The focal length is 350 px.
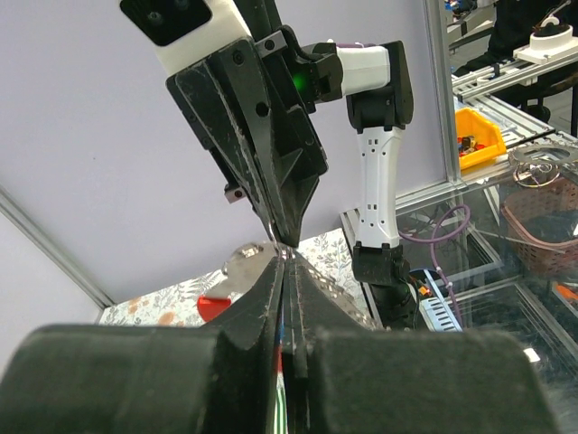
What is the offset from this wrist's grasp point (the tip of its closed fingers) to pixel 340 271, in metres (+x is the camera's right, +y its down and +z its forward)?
(0.112, 0.092, 0.629)

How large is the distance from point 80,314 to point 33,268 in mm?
175

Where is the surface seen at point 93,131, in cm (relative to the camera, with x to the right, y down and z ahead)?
(-43.4, -19.7, 76.3)

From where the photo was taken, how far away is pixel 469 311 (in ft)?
1.963

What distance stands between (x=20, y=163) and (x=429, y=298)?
0.924m

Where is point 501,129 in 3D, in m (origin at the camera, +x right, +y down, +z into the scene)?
(0.594, -0.259, 0.982)

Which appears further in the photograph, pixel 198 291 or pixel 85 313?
pixel 85 313

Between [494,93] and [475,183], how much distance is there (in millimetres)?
576

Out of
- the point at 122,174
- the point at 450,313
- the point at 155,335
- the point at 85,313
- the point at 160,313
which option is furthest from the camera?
the point at 85,313

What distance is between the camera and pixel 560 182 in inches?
29.67

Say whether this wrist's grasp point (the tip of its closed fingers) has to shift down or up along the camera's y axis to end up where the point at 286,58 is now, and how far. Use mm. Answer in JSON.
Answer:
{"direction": "up", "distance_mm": 129}

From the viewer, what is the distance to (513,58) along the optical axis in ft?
4.266

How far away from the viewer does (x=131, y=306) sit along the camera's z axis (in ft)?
3.130

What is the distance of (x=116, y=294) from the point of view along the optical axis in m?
1.030

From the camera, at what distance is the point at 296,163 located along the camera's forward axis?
0.236 m

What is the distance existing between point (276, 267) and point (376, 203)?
0.465 m

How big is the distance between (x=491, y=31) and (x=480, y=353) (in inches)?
73.16

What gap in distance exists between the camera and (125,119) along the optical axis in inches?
29.72

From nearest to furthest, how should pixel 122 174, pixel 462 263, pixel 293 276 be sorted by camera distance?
pixel 293 276
pixel 462 263
pixel 122 174

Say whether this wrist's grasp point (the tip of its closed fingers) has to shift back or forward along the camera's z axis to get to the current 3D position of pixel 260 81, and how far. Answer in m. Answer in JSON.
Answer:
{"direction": "forward", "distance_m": 0.050}

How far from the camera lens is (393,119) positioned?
0.535 m

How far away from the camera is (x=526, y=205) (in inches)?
29.19

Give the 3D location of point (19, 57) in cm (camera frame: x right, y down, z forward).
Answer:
(-52.7, -31.8, 67.3)

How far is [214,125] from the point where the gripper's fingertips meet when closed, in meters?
0.104

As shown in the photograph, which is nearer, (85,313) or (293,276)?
(293,276)

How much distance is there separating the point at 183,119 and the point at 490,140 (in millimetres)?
757

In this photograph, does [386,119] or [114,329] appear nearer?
[114,329]
